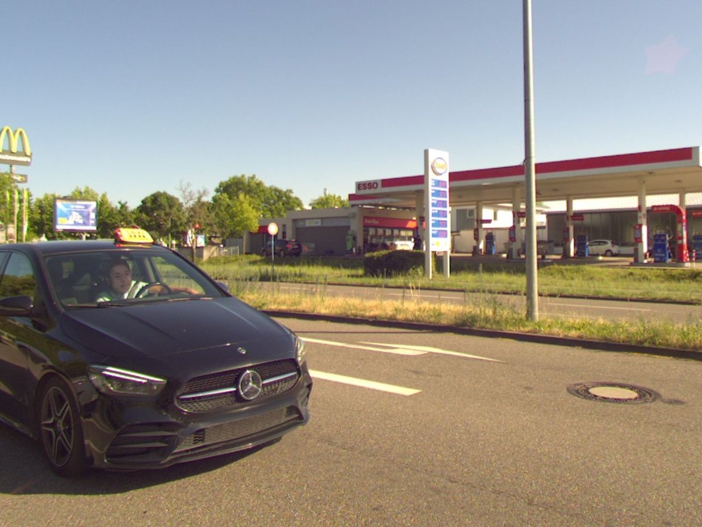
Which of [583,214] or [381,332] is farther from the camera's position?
[583,214]

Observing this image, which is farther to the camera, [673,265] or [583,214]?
[583,214]

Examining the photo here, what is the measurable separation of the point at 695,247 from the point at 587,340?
38455mm

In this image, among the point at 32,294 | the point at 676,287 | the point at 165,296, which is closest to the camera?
the point at 32,294

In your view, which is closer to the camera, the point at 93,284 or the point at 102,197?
the point at 93,284

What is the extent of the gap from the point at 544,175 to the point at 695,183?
11171 millimetres

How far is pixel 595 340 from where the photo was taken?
8422 mm

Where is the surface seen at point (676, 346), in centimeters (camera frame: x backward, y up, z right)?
(-785, -102, 414)

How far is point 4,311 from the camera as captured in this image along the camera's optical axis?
14.8 ft

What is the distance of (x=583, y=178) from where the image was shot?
36.0m

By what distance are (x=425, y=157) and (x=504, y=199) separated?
20.5m

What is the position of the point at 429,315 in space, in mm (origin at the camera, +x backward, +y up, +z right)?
(-10716, -860, 1355)

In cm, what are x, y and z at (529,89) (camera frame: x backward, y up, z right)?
(-972, 270, 286)

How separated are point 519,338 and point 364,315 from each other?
3.14m

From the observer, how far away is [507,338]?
30.3ft

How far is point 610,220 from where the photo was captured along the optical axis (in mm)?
56135

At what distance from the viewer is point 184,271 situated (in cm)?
571

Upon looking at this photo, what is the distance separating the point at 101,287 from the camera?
6050 mm

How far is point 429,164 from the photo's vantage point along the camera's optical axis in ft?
101

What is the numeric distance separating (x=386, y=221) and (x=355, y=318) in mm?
46898

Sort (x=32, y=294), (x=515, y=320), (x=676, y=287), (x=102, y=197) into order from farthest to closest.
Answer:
(x=102, y=197), (x=676, y=287), (x=515, y=320), (x=32, y=294)

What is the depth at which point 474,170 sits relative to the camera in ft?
127

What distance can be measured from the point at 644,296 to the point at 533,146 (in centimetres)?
1301
